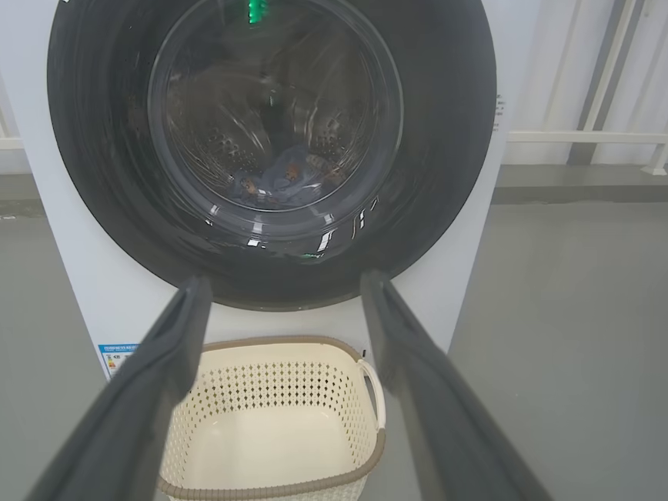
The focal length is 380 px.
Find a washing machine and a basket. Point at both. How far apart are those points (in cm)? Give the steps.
Washing machine: pixel (298, 65), depth ~ 45.1 cm
Basket: pixel (278, 430), depth ~ 58.8 cm
Gap in the image plane ~ 52.1 cm
Depth gap = 58.8 - 45.1 = 13.7 cm
Distance = sqrt(gap in the image plane**2 + depth gap**2) = sqrt(52.1**2 + 13.7**2) = 53.9 cm
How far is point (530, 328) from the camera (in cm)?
78.8
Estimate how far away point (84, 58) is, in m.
0.371
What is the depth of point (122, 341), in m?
0.568
